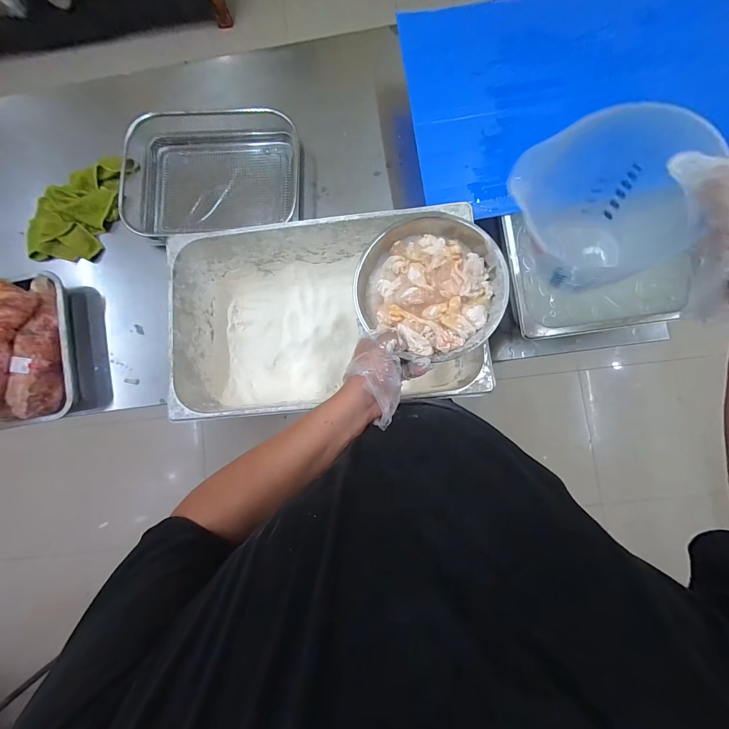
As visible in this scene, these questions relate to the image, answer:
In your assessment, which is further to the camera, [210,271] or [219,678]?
[210,271]

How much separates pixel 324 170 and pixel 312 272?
0.814 ft

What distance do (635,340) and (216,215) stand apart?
930 mm

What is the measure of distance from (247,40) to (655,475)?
2.84 metres

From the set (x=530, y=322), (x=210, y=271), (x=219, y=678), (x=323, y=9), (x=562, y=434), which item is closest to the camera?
(x=219, y=678)

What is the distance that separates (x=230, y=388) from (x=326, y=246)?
0.34 metres

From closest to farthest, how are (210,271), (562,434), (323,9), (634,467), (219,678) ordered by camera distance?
(219,678) < (210,271) < (634,467) < (562,434) < (323,9)

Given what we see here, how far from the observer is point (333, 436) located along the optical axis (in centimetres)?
36.5

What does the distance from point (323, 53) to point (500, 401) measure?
147.1 cm

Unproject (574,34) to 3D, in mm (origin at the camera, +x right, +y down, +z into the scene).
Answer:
(404, -634, 599)

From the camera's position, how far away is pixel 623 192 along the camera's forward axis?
1.220 feet

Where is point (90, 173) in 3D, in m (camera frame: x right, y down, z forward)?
(-0.603, -0.421, 0.688)

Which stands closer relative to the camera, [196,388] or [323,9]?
[196,388]

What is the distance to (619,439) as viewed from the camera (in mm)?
1346

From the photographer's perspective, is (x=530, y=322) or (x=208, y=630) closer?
(x=208, y=630)

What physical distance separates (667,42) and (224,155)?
88.2 centimetres

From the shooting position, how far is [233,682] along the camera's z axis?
0.497 ft

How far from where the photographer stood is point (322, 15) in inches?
65.65

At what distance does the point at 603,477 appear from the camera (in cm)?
139.5

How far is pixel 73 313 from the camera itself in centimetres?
68.2

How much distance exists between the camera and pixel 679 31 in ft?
1.85

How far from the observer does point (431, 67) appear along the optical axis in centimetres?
57.4

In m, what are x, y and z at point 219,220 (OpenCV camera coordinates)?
(-0.336, -0.335, 0.725)
